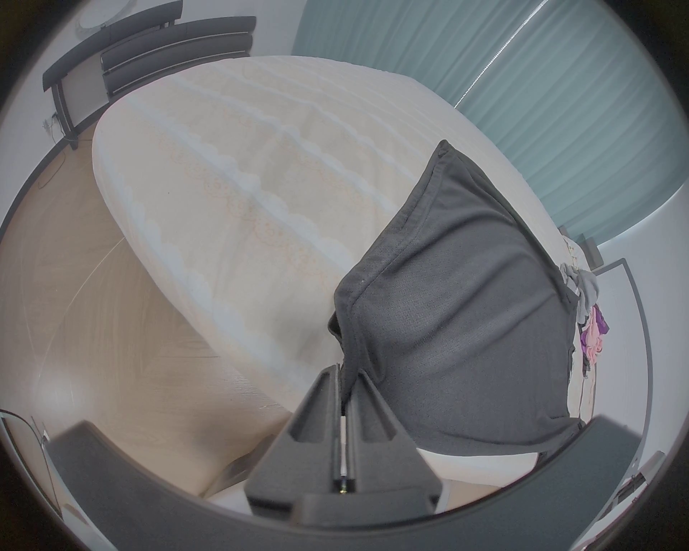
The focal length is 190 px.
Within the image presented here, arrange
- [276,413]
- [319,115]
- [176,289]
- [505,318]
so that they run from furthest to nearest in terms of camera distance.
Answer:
[276,413], [319,115], [505,318], [176,289]

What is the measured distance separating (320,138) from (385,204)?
10.2 cm

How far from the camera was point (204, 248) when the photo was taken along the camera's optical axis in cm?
9.9

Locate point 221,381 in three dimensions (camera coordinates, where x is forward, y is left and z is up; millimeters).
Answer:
(393, 321, -277)

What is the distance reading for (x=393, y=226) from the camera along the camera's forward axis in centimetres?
15.4

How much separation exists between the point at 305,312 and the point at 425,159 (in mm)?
271

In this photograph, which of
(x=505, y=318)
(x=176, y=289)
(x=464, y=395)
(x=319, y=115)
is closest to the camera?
(x=176, y=289)

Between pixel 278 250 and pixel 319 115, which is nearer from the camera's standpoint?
pixel 278 250

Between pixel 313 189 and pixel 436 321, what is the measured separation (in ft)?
0.455

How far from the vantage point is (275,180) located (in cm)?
13.2

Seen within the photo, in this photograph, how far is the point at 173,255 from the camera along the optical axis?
93 millimetres

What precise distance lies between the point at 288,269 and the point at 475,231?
0.661 feet

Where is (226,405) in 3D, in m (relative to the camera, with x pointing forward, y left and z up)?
(0.375, 0.309, -0.341)

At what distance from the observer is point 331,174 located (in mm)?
155

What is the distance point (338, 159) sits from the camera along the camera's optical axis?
0.545 ft

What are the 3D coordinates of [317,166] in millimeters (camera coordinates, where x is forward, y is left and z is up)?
(152, 24, 97)

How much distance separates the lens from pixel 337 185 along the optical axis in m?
0.152

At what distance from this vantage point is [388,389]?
0.347 feet

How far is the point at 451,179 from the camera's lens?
0.216 meters

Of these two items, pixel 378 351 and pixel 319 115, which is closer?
pixel 378 351

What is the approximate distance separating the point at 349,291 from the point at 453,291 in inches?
3.56

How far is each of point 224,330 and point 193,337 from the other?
0.472 metres

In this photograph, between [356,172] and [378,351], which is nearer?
[378,351]
